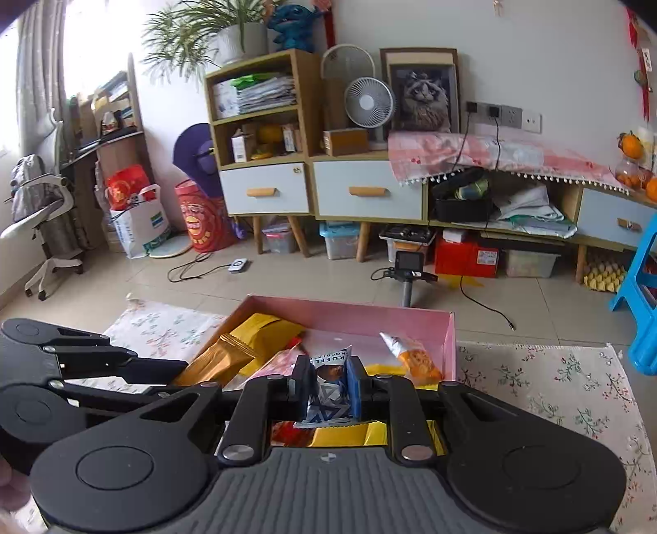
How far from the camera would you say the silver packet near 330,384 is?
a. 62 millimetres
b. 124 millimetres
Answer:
b. 124 millimetres
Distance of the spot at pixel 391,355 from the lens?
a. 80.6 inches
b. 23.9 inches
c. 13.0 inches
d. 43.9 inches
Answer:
c. 13.0 inches
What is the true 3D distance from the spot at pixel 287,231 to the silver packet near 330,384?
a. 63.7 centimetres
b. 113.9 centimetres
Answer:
b. 113.9 centimetres
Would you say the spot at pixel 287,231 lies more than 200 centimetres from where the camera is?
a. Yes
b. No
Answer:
b. No
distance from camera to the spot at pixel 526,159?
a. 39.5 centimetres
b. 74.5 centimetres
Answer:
b. 74.5 centimetres
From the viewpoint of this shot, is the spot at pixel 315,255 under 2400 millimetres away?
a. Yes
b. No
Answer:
a. Yes
